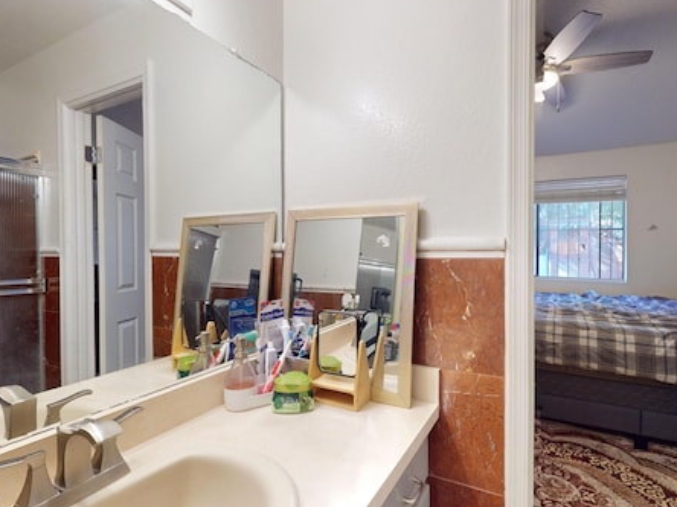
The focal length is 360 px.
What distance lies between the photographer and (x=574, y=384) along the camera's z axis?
2.07m

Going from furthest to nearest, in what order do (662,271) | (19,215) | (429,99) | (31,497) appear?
(662,271), (429,99), (19,215), (31,497)

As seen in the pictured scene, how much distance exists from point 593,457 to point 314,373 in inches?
75.7

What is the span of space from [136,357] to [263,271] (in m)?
0.43

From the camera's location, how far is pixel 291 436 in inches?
30.9

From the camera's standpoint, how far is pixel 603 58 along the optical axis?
1.98 meters

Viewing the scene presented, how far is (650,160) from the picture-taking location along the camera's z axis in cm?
359

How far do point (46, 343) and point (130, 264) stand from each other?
0.21 meters

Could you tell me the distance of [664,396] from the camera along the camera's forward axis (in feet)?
6.07

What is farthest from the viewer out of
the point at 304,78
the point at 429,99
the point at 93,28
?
the point at 304,78

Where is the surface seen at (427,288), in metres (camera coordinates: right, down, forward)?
(0.25, 0.10, 0.96)

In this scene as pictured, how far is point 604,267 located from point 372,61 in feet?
14.1

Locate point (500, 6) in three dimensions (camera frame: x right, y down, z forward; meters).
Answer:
(0.41, -0.62, 0.86)

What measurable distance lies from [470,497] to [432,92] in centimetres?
108

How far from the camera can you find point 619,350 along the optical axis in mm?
1913

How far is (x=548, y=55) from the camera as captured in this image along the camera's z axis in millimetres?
2005

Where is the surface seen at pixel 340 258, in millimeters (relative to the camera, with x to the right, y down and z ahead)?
(14, 14, 1087)

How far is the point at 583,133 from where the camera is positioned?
3.54 metres

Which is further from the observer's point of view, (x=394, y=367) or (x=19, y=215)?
(x=394, y=367)

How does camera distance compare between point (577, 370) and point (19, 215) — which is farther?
point (577, 370)

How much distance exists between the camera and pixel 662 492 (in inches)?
62.6

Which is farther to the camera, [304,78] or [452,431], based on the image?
[304,78]

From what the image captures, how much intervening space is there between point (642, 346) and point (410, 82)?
6.63ft
